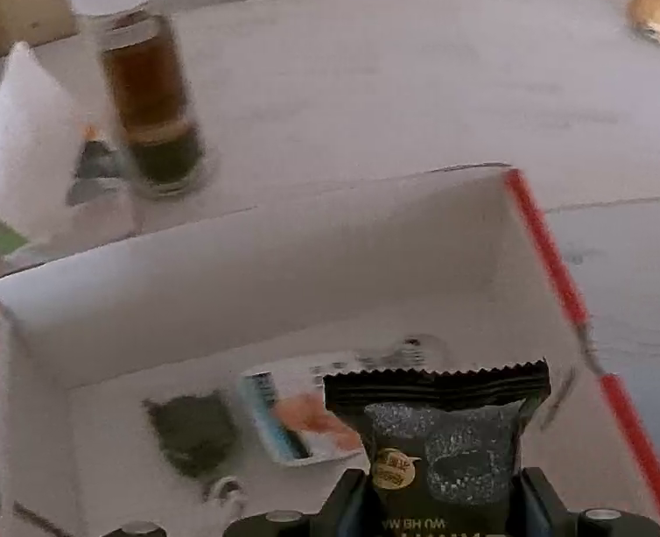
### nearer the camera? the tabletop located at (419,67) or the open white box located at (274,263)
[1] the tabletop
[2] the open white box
[2] the open white box

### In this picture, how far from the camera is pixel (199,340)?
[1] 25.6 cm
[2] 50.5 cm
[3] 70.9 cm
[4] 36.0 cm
[4] 36.0 cm

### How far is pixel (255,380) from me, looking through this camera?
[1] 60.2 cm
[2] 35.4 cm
[2] 35.4 cm

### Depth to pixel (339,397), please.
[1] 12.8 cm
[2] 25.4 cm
[1] 12.8 cm

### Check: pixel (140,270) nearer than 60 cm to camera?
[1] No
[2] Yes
[2] Yes

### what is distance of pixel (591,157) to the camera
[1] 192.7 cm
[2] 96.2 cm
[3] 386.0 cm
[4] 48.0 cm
[4] 48.0 cm

